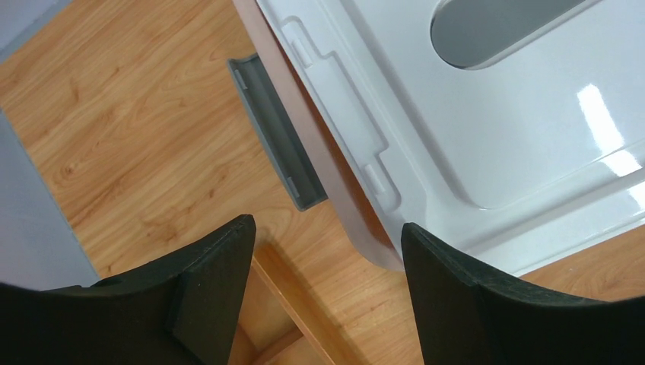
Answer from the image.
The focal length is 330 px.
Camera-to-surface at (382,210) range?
160 millimeters
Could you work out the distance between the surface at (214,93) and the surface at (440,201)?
270 millimeters
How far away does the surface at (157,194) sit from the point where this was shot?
360 millimeters
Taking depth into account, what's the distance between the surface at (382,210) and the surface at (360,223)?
20 millimeters
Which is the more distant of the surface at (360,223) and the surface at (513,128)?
the surface at (360,223)
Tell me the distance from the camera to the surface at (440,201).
160 millimeters
